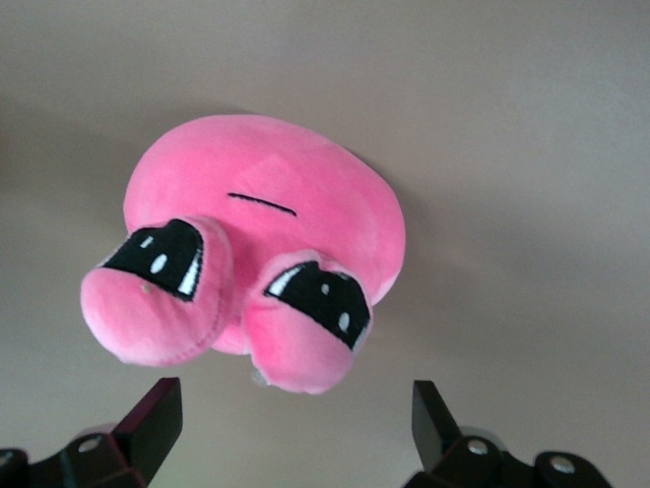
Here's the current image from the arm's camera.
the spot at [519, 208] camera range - 0.32 m.
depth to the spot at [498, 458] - 0.10 m.
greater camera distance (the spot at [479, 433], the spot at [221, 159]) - The spot at [479, 433].
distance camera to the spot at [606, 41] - 0.27 m.
